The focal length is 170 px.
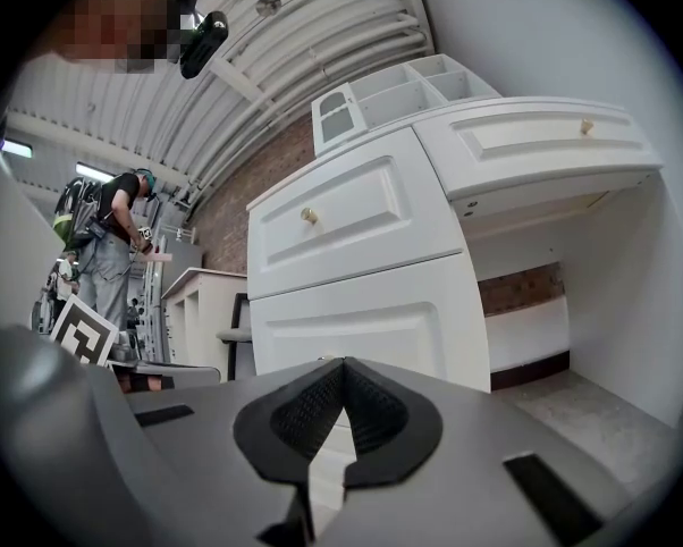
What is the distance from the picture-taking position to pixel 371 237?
22.2 centimetres

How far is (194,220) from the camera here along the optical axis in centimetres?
269.4

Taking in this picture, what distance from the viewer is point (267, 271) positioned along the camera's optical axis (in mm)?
314

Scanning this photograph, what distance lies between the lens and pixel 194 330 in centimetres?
81.1

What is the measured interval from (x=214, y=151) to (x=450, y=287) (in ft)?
9.115

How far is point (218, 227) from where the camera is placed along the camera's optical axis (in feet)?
6.399

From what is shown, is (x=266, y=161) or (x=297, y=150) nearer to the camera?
(x=297, y=150)

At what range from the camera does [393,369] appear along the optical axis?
0.088 metres

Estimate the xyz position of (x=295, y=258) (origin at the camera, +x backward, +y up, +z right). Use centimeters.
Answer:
(-28.6, 2.6, -7.8)

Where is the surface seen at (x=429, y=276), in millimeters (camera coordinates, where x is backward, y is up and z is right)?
(-183, -3, 101)

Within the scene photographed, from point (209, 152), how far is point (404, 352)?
2886mm

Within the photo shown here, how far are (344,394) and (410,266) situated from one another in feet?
0.502

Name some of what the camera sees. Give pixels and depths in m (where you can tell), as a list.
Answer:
- person [111, 247]
- top knob [310, 216]: 0.256 m

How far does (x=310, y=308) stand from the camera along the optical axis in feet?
0.841

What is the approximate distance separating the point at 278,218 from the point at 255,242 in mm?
77

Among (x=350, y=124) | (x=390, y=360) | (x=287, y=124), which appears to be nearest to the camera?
(x=390, y=360)

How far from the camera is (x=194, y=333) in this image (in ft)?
2.652

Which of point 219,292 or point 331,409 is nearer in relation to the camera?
point 331,409
